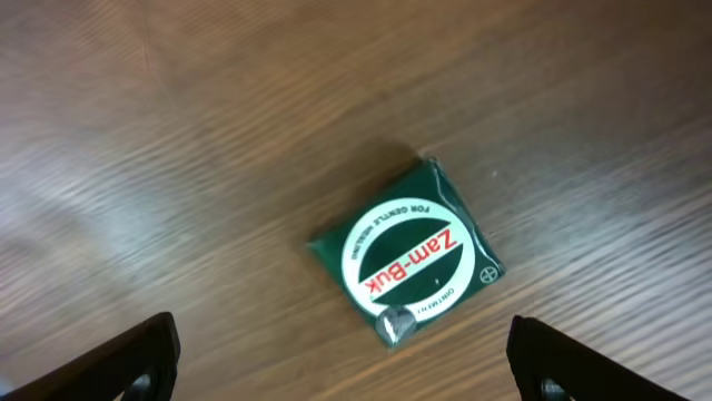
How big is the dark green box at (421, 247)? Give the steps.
Real size ~ 6.3 cm
Edges: (351, 299), (469, 213)
Size in pixels = sqrt((469 - 351)**2 + (299 - 213)**2) = 146 px
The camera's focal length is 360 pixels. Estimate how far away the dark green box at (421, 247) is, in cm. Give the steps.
Distance = focal length * real size / size in pixels = 360 * 6.3 / 146 = 15.5 cm
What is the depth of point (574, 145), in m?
0.17
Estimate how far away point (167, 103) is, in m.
0.17
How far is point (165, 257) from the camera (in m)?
0.18
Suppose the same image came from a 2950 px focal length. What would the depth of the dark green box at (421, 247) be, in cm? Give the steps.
Distance = focal length * real size / size in pixels = 2950 * 6.3 / 146 = 127.3 cm
